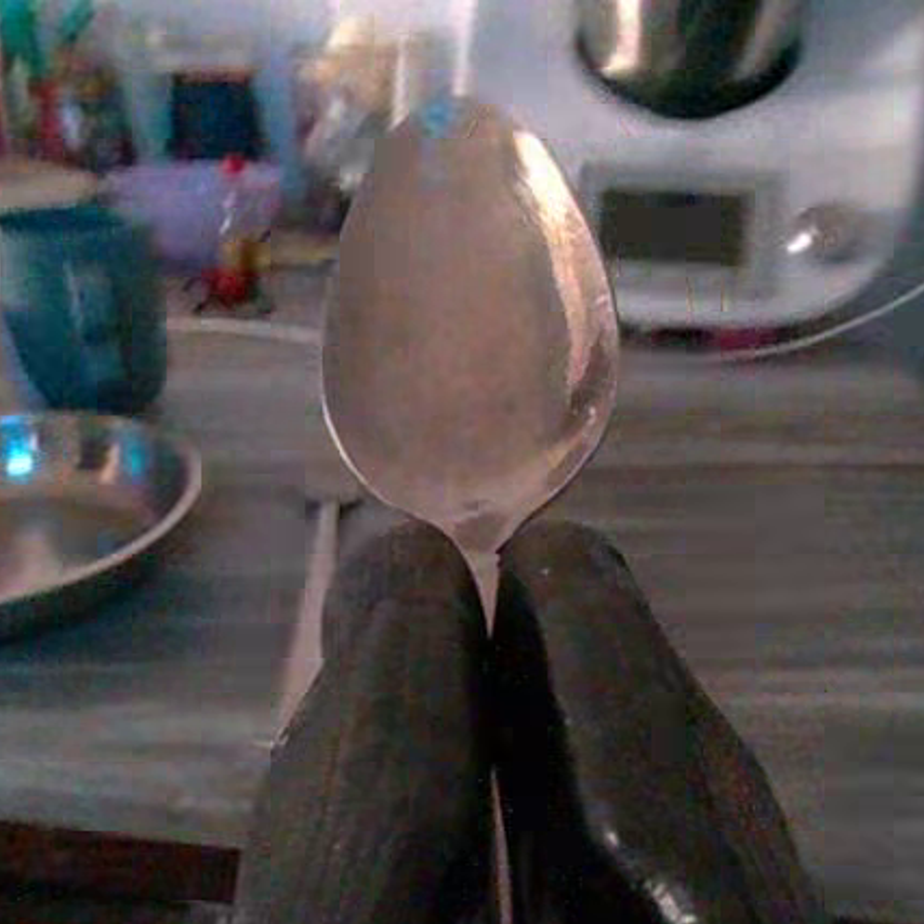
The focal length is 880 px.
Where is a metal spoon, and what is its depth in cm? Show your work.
Location: (466, 347)
Opposite edges: (364, 487), (562, 175)
Span in pixels = √((562 - 364)² + (487 - 175)²) = 370 px
True span ≈ 5.1 cm
Distance = focal length × true span / span in pixels = 880 × 5.1 / 370 = 12.1 cm
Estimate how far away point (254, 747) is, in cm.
26.0
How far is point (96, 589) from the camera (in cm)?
30.1
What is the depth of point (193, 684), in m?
0.29
